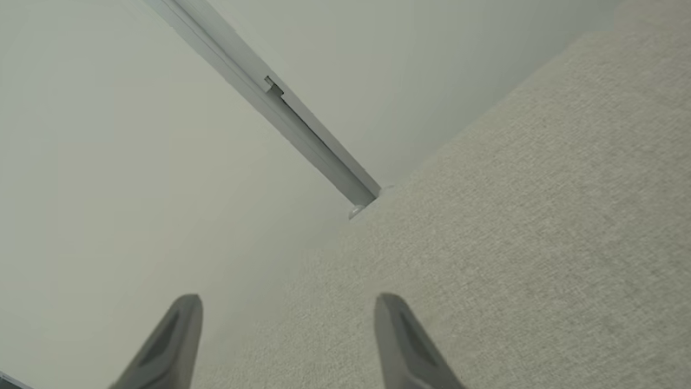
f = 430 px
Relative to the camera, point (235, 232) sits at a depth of 80.3 cm.
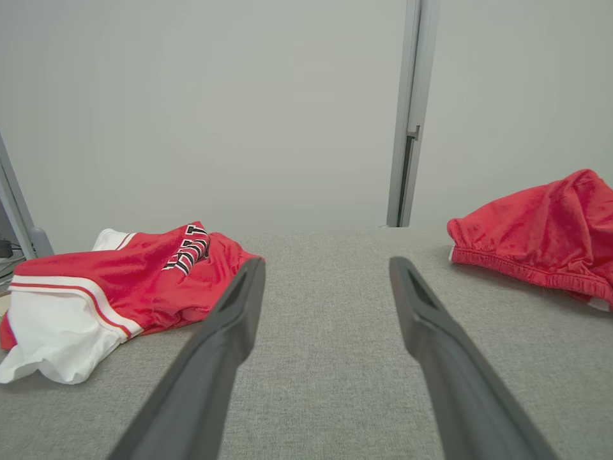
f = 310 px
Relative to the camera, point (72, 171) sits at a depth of 82.7 cm.
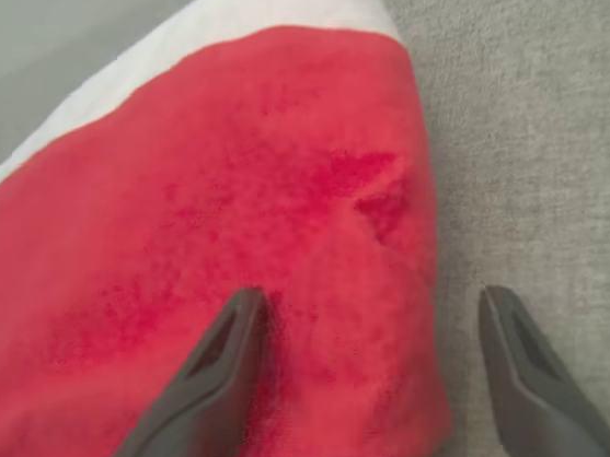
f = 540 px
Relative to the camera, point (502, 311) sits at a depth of 9.4 cm.
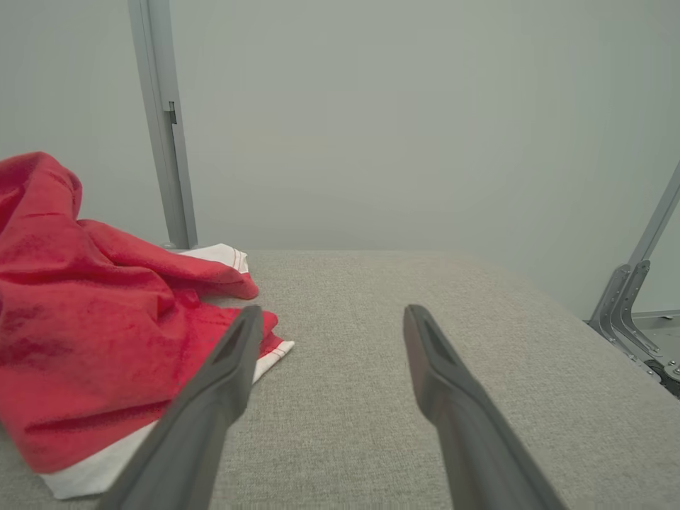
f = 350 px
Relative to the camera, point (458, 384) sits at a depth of 7.5 cm.
